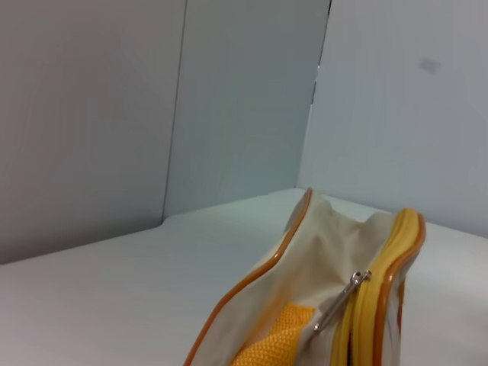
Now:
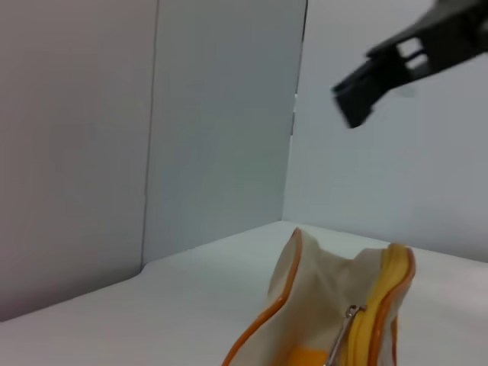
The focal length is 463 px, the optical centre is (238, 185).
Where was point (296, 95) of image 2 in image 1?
[318, 67]
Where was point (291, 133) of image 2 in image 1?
[312, 103]
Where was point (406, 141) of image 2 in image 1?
[425, 116]
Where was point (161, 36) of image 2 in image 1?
out of view
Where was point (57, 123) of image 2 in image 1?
[92, 76]
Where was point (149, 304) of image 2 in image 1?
[170, 252]
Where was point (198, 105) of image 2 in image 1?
[224, 68]
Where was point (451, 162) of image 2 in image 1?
[468, 139]
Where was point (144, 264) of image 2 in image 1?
[165, 217]
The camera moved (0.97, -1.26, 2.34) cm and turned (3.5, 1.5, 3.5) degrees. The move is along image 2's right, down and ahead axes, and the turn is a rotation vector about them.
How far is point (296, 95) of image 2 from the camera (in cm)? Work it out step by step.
In image 1: (318, 67)
Lens distortion: small
Corrected for the turn = (318, 67) rotated by (-3.5, -1.5, -3.5) degrees = (298, 93)
Disparity in x = 298 − 296 = 2 px, too small to triangulate
Depth ≈ 91.6 cm
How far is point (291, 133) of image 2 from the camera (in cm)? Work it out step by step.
In image 1: (312, 103)
Lens distortion: small
Corrected for the turn = (312, 103) rotated by (-3.5, -1.5, -3.5) degrees = (295, 128)
Disparity in y = 128 − 133 = -5 px, too small to triangulate
Depth ≈ 92.3 cm
